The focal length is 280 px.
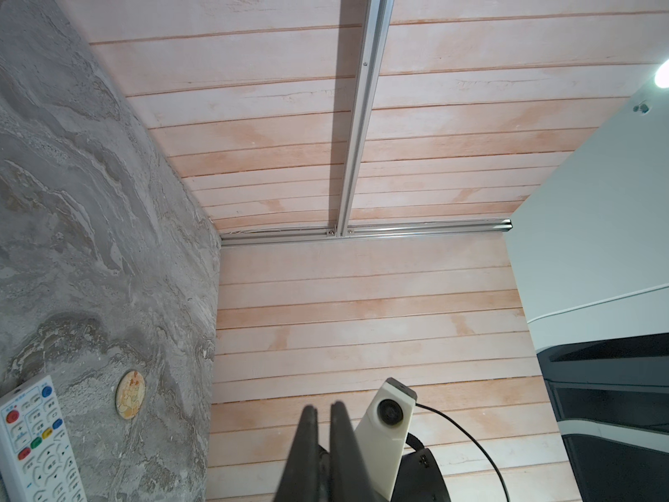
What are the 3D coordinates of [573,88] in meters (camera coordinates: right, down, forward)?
(0.455, -0.289, 0.568)

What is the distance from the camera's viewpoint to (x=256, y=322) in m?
0.827

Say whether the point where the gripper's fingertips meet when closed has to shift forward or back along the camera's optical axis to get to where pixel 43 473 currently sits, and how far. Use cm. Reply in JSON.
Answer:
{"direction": "forward", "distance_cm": 13.8}

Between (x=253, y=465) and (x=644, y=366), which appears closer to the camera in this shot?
(x=253, y=465)

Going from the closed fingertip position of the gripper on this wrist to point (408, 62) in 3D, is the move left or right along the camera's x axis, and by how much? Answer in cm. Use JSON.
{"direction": "right", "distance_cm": 12.5}

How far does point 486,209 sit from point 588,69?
43.9cm

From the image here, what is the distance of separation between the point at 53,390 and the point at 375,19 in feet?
1.732

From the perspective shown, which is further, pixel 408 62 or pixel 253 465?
pixel 253 465

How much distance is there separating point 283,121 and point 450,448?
0.857m

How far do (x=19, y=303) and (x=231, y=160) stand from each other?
43.8 centimetres

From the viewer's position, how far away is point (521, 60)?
0.502 metres

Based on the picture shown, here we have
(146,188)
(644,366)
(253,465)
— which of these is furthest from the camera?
(644,366)

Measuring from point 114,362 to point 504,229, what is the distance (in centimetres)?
108.0

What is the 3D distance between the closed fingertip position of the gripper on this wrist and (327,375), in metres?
0.754

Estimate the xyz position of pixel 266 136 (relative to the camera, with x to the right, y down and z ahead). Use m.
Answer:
(-0.140, -0.215, 0.570)

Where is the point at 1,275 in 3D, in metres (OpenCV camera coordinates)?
(-0.286, 0.019, 0.227)

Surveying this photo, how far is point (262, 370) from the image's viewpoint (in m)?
0.783

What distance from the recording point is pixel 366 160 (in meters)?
0.666

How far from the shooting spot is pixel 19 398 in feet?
0.720

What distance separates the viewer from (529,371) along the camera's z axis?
837mm

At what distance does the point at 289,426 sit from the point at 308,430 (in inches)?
30.64

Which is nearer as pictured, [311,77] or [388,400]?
[388,400]

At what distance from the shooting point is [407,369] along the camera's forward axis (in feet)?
2.668

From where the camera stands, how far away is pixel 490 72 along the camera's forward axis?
512 mm

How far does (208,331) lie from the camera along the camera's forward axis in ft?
2.237

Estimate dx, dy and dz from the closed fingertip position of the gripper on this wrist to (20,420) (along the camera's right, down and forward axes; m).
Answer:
(-0.258, 0.079, 0.126)

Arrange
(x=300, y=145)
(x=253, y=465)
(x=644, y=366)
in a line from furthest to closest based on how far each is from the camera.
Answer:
(x=644, y=366) → (x=253, y=465) → (x=300, y=145)
